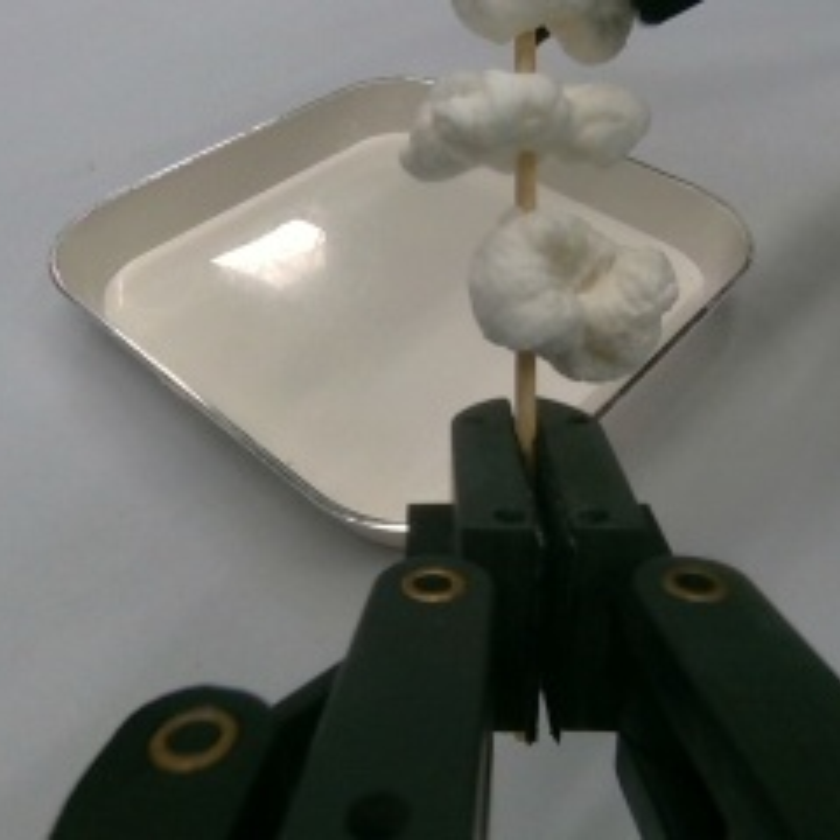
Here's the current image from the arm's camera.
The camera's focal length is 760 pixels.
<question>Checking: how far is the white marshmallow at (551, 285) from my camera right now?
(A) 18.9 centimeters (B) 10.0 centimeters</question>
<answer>B</answer>
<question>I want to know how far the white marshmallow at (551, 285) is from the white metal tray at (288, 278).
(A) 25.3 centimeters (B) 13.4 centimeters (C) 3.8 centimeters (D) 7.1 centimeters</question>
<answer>B</answer>
